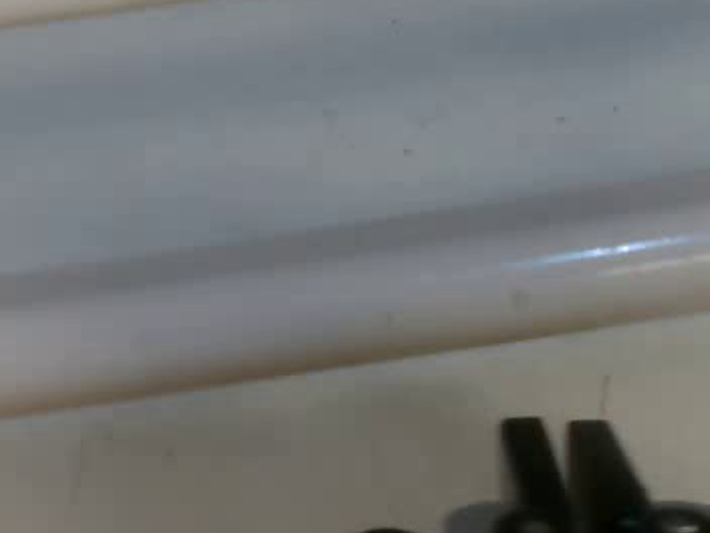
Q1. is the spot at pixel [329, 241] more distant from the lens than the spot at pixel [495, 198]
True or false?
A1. false

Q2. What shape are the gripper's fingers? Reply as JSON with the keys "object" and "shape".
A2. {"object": "gripper fingers", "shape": "long, straight and blunt-ended"}

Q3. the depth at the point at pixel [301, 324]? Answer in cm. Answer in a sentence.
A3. The point at pixel [301, 324] is at a depth of 16.3 cm.

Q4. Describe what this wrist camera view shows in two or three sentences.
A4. A wide, pale grey-white form with a rounded, glossy lower edge runs across the view at a slight slant, with a few small dark specks on it. Below it is a plain beige surface with faint marks. Dark gripper fingers reach in from the bottom right, and the picture is rather blurry.

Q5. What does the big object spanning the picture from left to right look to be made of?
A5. Smooth plastic or painted metal

